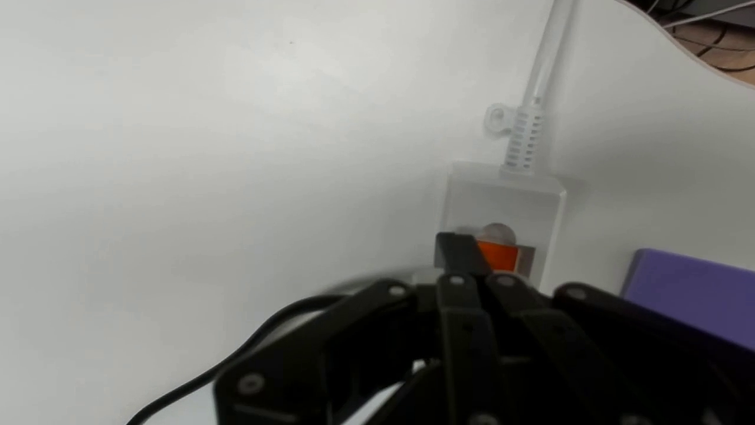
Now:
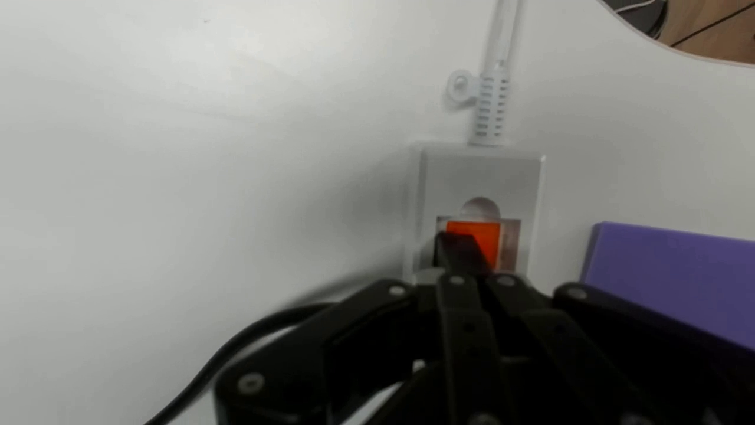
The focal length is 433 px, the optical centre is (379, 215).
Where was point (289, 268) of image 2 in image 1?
[333, 260]
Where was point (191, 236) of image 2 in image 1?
[255, 224]
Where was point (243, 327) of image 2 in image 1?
[290, 305]
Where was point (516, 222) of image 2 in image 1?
[531, 249]
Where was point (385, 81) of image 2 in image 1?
[431, 106]
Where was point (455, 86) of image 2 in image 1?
[493, 117]
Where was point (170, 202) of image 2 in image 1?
[241, 193]
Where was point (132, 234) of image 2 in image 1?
[210, 216]
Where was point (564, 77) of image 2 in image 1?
[607, 113]
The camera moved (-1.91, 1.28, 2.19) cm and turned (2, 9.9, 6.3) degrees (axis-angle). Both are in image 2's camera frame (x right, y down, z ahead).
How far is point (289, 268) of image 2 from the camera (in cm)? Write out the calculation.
Match in image 1: (333, 260)
Lens distortion: small
Without the rotation = (333, 260) rotated by (-2, -9.9, -6.3) degrees = (261, 286)
Parallax in x = 261 - 289 = -28 px
Pixels from centre = 261 - 379 = -118 px
Depth = (focal length × move right - pixels from centre × move ahead) / parallax = (433 × (-1.91) - (-118) × 2.19) / (-28) = (-827.03 - (-258.42)) / (-28) = -568.61 / (-28) = 20.3 cm
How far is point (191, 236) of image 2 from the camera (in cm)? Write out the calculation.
Match in image 1: (255, 224)
Lens distortion: small
Without the rotation = (255, 224) rotated by (-2, -9.9, -6.3) degrees = (172, 259)
Parallax in y = 259 - 236 = 23 px
Pixels from centre = 259 - 215 = 44 px
Depth = (focal length × move down - pixels from centre × move ahead) / parallax = (433 × 1.28 - 44 × 2.19) / 23 = (554.24 - 96.36) / 23 = 457.88 / 23 = 19.9 cm
